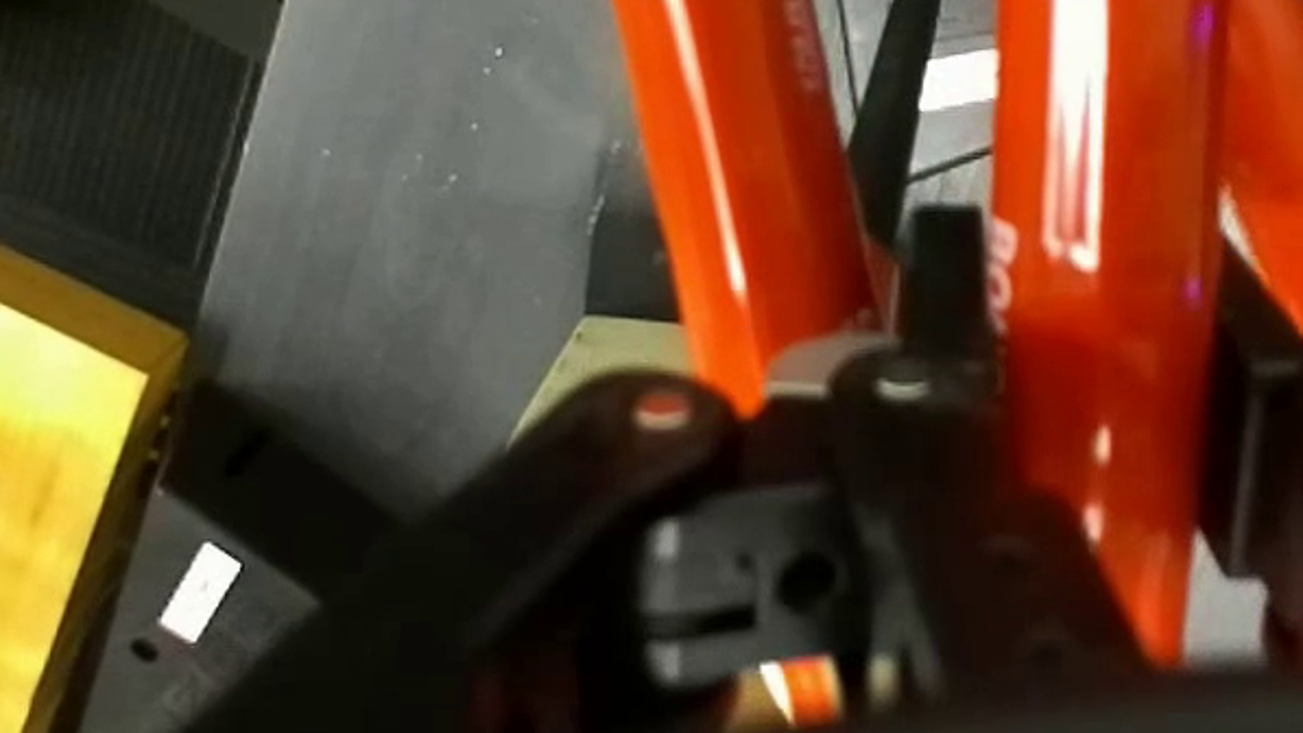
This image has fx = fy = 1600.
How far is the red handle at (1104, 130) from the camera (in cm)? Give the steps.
Real size: about 1.9 cm
Endpoints: (995, 127), (1215, 134)
Apparent size = sqrt((1215 - 995)^2 + (134 - 127)^2) = 220 px
Distance from the camera = focal length * real size / apparent size = 1600 * 1.9 / 220 = 13.8 cm
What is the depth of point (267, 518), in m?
0.506
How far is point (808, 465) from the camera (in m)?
0.123
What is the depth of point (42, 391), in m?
0.512
